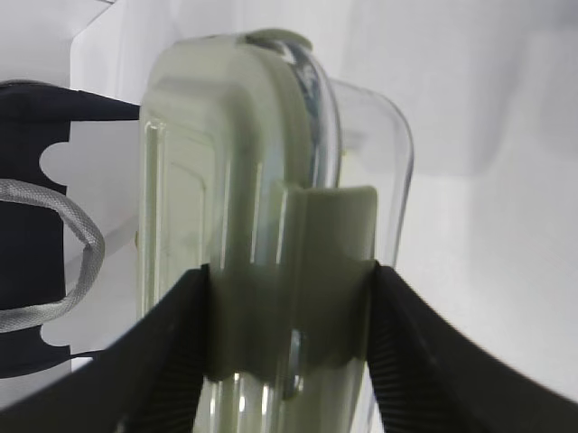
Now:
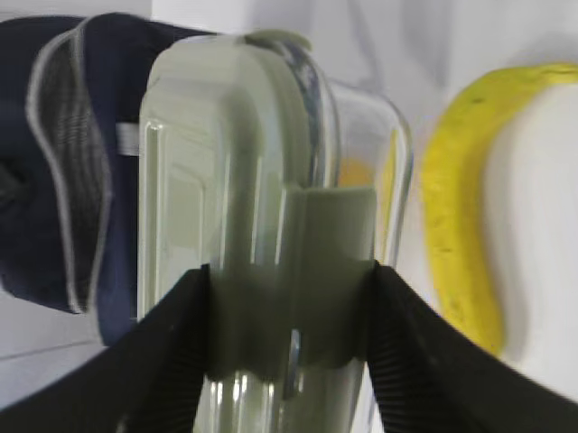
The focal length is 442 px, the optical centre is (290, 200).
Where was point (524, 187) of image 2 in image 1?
hidden
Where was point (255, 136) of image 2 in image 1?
moved
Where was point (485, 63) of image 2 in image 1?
hidden
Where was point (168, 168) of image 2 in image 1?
moved
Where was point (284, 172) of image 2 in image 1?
moved
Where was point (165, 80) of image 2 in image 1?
moved
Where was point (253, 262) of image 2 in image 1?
moved
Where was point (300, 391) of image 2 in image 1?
moved
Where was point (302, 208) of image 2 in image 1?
moved
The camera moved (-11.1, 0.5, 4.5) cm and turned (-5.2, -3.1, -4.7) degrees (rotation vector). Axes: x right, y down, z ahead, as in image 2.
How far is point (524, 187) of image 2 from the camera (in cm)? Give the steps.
In image 1: hidden, so can't triangulate
Estimated depth: about 25.6 cm
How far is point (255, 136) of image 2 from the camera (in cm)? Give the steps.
In image 1: it moved, so can't triangulate
Estimated depth: about 10.2 cm
